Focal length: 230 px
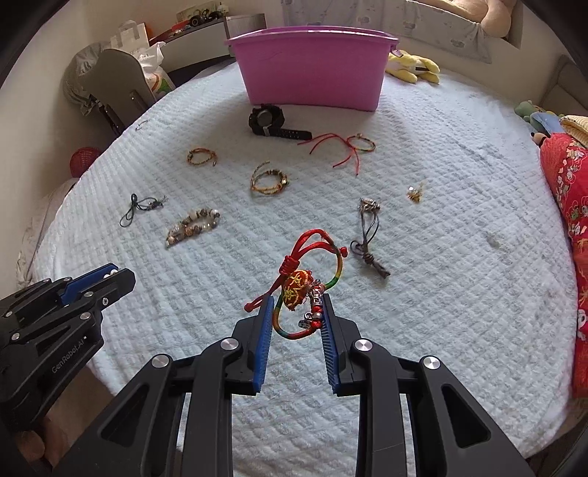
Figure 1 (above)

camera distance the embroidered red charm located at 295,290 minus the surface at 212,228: -162 mm
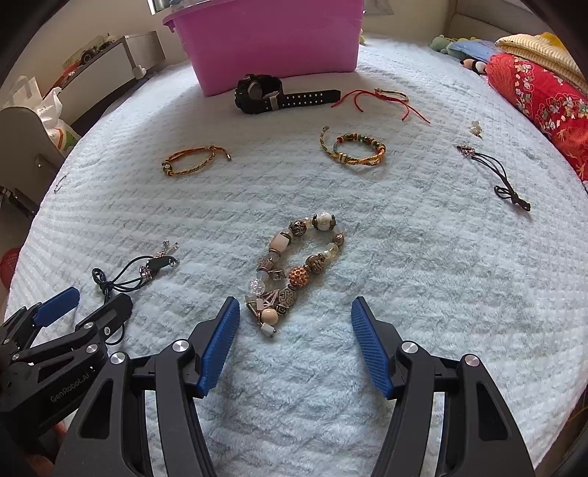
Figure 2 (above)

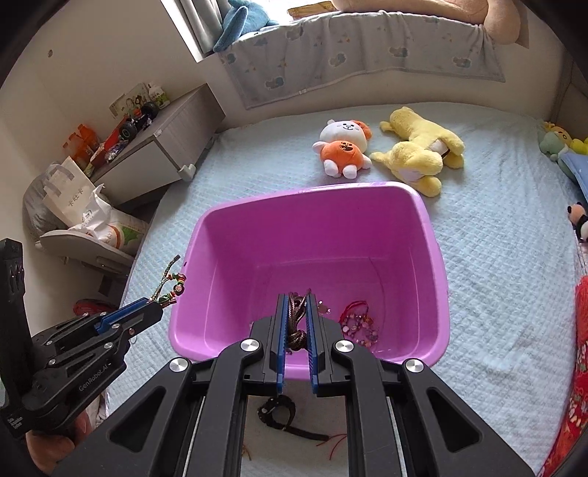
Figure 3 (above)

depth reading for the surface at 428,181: 456 mm
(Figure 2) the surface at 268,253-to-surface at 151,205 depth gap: 39 mm
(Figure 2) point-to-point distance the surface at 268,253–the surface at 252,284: 23 mm
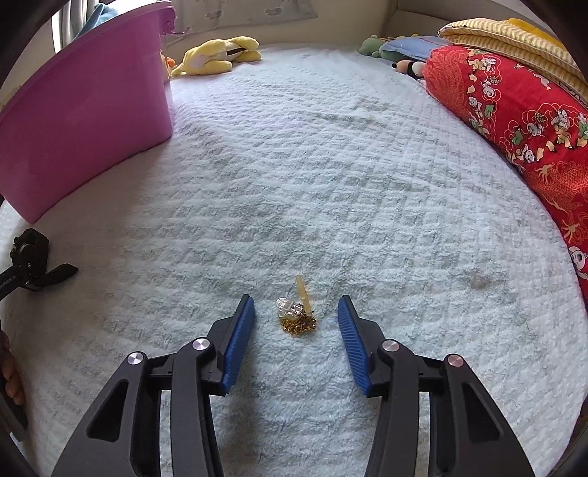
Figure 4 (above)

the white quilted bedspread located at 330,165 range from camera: 190 mm
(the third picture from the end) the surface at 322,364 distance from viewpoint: 104 mm
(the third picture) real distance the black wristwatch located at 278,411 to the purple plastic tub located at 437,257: 371 mm
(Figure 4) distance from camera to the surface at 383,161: 200 mm
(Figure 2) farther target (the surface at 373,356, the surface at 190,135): The surface at 190,135
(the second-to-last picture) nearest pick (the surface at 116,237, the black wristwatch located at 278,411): The black wristwatch located at 278,411
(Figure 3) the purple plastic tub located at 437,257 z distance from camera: 228 mm
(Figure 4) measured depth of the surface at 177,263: 133 mm
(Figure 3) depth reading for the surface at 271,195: 348 mm
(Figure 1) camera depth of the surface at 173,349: 199 mm
